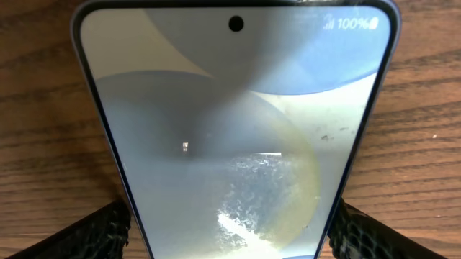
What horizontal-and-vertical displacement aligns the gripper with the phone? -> Right: 2 millimeters, then up: 56 millimeters
